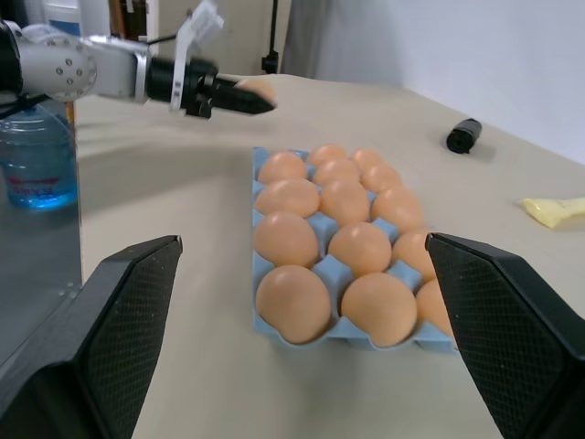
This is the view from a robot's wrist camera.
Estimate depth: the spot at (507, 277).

69 mm

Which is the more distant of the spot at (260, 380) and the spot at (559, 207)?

the spot at (559, 207)

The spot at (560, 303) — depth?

64 mm

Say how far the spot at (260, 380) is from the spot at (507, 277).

151 mm

